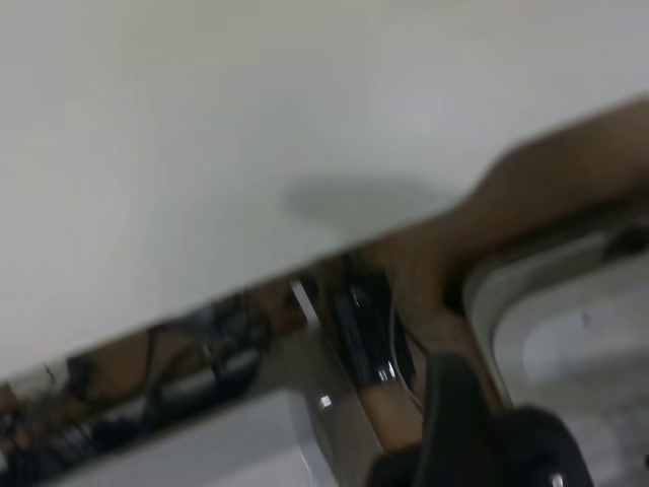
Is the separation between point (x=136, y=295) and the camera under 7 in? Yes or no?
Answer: no
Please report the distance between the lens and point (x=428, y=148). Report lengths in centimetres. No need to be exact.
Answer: 40
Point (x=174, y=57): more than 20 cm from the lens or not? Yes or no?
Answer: yes
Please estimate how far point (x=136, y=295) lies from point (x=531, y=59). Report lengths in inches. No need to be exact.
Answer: 12
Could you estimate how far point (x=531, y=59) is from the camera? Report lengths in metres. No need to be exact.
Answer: 0.39
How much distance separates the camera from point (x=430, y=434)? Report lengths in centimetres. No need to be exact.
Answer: 9
